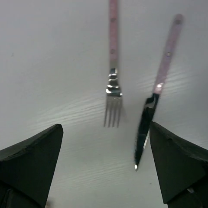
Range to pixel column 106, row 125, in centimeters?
Close to 26.7 centimeters.
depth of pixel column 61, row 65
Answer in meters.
I'd say 0.281 meters.
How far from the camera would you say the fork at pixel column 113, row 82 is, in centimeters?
Estimated at 26.1 centimeters.
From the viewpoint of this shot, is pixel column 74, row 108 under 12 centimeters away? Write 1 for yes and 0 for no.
0
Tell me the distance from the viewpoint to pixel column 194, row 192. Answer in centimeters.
6.9 centimeters, roughly.
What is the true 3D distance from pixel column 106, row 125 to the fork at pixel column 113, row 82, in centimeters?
I get 6.7 centimeters.
